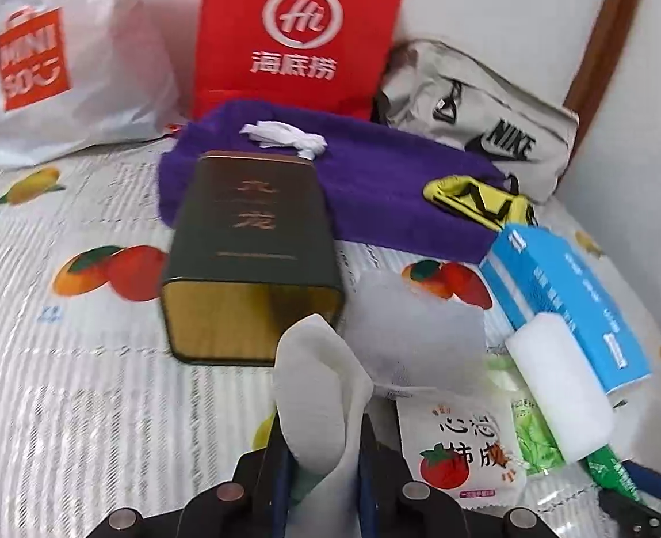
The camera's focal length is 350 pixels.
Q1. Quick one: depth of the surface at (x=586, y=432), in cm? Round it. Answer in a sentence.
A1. From where the picture was taken, the surface at (x=586, y=432) is about 13 centimeters away.

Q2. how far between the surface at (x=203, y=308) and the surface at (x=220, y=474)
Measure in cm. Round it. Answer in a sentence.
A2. A string stretched from the surface at (x=203, y=308) to the surface at (x=220, y=474) would measure 7 centimeters.

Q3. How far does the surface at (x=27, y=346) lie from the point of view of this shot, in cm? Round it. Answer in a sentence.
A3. The surface at (x=27, y=346) sits 14 centimeters from the camera.

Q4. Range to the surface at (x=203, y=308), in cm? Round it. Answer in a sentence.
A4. Along the camera's viewing axis, the surface at (x=203, y=308) is 14 centimeters out.

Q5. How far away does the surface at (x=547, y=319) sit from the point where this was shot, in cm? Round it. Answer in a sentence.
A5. From where the picture was taken, the surface at (x=547, y=319) is about 17 centimeters away.

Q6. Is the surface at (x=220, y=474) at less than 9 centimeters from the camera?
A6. no

